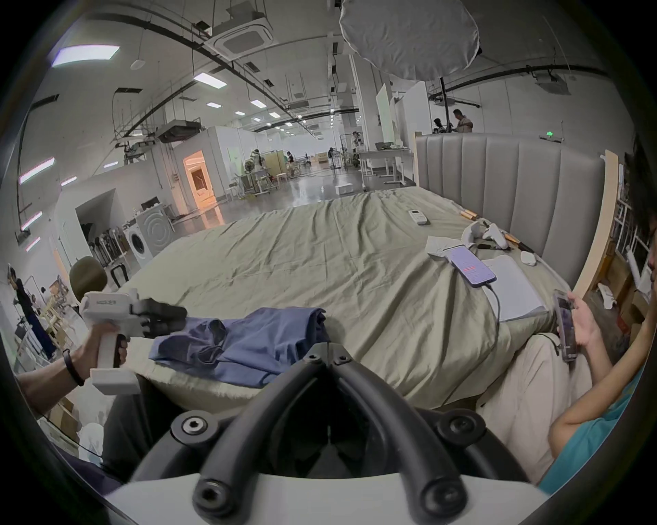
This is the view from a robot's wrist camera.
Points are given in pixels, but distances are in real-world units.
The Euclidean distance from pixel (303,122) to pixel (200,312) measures 8034 mm.
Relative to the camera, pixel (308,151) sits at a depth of 6772 mm.
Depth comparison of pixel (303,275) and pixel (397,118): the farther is pixel (397,118).
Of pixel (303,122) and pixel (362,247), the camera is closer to pixel (362,247).
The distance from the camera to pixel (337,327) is 355 mm.
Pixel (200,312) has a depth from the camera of 452 mm.
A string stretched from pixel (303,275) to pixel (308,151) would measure 7677 mm.
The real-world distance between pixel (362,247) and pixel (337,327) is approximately 305 mm.
